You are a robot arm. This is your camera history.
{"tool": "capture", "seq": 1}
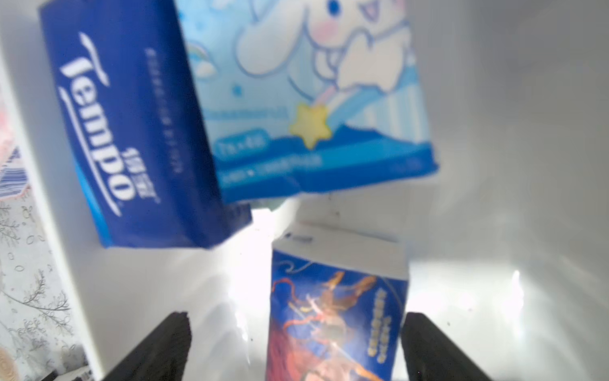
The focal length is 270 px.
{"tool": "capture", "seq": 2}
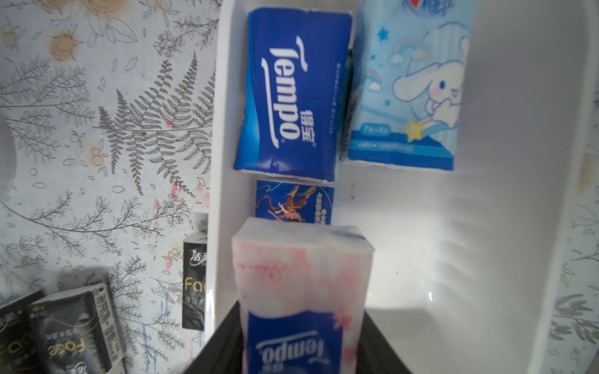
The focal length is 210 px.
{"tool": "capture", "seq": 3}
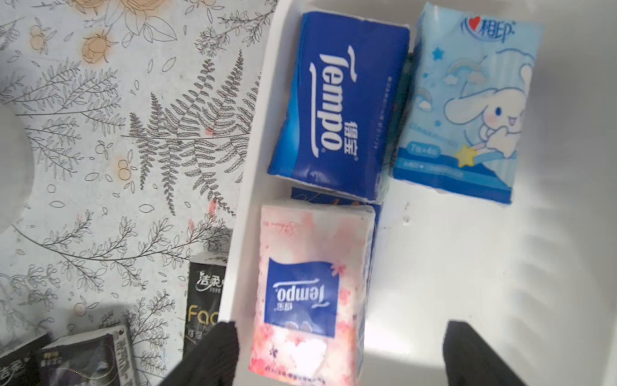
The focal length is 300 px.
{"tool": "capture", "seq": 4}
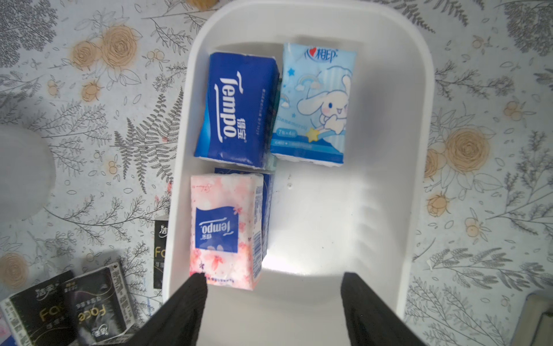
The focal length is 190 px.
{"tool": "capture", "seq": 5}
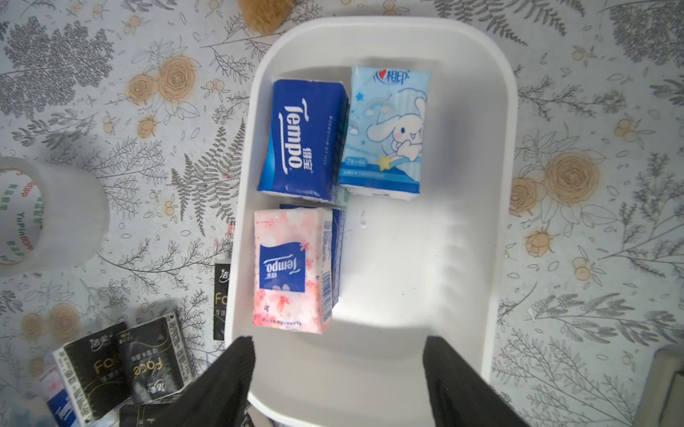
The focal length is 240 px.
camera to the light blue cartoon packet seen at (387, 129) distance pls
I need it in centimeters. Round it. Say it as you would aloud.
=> Fifteen centimetres.
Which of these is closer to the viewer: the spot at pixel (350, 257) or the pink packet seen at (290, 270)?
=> The pink packet seen at (290, 270).
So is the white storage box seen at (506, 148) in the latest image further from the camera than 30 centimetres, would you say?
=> No.
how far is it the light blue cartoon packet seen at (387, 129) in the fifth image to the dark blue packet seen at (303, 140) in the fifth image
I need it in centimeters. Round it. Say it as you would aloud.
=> Five centimetres.
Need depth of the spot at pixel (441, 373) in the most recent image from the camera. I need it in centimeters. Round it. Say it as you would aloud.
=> Eight centimetres.
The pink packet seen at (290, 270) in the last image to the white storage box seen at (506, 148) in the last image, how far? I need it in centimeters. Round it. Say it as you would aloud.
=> Fourteen centimetres.
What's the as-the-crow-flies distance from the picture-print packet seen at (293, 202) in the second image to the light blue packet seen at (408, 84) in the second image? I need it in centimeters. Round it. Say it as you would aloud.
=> Eight centimetres.
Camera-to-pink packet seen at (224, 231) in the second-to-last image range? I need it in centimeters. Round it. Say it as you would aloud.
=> Thirteen centimetres.
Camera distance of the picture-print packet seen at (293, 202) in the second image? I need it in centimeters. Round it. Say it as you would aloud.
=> Twelve centimetres.
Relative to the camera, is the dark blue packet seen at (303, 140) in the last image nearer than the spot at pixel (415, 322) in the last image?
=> Yes.
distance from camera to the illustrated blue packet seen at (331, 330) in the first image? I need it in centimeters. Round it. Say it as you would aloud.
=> Ten centimetres.
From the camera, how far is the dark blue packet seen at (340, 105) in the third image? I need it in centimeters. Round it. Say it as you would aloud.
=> Thirteen centimetres.
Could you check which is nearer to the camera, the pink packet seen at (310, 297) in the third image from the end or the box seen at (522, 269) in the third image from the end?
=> The pink packet.
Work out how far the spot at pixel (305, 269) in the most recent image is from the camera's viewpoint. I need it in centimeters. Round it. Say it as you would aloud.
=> Fifteen centimetres.
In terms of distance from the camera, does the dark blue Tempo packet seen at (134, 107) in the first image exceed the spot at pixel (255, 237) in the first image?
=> No.
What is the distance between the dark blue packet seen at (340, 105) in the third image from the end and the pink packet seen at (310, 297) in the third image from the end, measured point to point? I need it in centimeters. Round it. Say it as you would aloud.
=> Eight centimetres.
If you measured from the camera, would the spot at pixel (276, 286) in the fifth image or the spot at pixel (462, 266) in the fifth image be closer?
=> The spot at pixel (276, 286) in the fifth image.
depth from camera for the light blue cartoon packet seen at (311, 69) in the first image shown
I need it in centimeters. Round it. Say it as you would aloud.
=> Five centimetres.
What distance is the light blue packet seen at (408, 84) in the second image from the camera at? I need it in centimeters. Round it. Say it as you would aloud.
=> Nine centimetres.
